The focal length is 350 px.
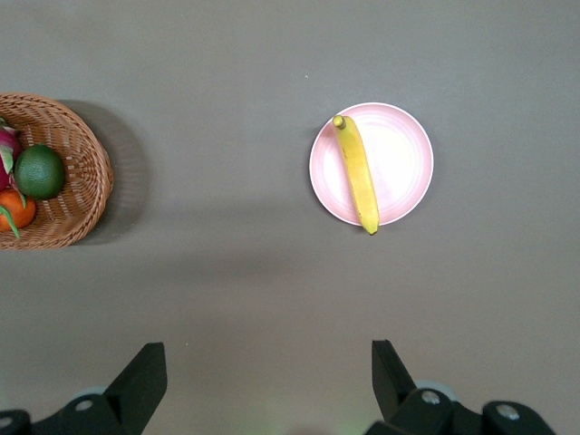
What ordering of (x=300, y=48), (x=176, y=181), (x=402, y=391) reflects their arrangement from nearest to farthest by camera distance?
(x=402, y=391) < (x=300, y=48) < (x=176, y=181)

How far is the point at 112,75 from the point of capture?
0.580m

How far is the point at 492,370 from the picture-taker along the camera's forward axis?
2.093 feet

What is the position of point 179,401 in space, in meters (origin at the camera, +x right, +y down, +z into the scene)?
(-0.222, 0.362, 0.688)

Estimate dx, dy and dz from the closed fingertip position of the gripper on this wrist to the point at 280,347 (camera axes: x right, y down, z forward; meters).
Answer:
(-0.011, 0.180, 0.490)

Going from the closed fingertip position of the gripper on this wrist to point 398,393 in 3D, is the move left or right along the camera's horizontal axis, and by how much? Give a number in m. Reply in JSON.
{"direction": "right", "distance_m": 0.045}

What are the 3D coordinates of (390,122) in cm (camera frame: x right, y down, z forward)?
(15.7, -15.4, 56.1)

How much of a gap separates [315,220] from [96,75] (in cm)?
44.2

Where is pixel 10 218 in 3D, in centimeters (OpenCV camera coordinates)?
(-44.9, 0.0, 55.3)

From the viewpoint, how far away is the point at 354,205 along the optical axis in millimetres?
585

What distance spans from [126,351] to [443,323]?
1.964 feet

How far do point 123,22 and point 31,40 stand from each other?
16.1cm

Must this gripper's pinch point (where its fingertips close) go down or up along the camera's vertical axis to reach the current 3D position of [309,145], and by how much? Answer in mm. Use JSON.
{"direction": "up", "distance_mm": 182}

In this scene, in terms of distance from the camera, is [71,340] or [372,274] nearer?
[372,274]

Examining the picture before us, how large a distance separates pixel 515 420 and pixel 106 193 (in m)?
0.604

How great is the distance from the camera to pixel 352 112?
0.558 m

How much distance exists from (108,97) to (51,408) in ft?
2.062

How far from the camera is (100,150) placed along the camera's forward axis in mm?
540

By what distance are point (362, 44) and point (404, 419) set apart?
56.8cm

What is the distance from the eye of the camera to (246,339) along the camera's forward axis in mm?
655

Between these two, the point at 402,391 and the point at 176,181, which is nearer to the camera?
the point at 402,391

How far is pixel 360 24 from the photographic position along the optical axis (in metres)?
0.545

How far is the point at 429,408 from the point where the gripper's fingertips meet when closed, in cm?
8.2

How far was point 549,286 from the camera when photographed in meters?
0.603

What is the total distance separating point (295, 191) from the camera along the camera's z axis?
599mm

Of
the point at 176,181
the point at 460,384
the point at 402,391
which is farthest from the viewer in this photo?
the point at 460,384

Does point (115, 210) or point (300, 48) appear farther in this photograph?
point (115, 210)
